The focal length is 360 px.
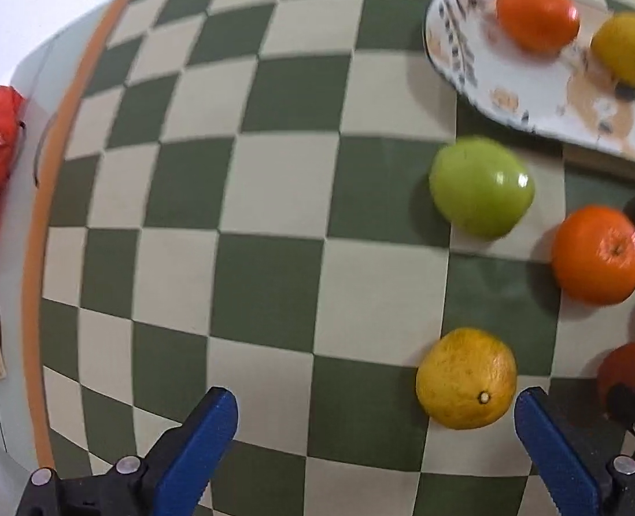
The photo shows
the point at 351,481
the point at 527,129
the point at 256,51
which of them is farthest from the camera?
the point at 256,51

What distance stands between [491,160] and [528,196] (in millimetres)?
28

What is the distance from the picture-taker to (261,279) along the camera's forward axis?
23.2cm

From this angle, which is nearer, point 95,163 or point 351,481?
point 351,481

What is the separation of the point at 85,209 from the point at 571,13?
42.5 cm

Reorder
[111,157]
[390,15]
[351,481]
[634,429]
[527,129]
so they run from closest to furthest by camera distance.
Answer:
[634,429] → [527,129] → [351,481] → [390,15] → [111,157]

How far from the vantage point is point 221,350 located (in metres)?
0.234

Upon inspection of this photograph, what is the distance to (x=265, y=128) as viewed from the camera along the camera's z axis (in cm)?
24.5

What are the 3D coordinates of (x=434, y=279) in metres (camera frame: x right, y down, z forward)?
(0.070, 0.012, 0.204)

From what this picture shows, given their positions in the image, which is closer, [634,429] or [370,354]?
[634,429]

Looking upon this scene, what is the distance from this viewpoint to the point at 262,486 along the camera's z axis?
216 mm

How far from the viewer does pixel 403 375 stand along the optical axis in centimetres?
20.2

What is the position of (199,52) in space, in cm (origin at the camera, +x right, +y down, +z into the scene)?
(-11.5, -18.8, 27.5)

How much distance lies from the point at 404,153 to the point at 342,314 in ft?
0.363

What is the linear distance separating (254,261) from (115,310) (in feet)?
0.457

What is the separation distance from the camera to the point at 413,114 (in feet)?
0.721

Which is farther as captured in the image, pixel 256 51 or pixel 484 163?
pixel 256 51

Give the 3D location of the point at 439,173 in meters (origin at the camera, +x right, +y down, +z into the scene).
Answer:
(0.062, -0.045, 0.174)

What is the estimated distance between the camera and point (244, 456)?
22.2 cm

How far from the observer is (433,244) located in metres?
0.207

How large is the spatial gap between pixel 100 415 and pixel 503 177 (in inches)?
14.35

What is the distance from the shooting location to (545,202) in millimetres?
192

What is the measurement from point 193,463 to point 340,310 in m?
0.146
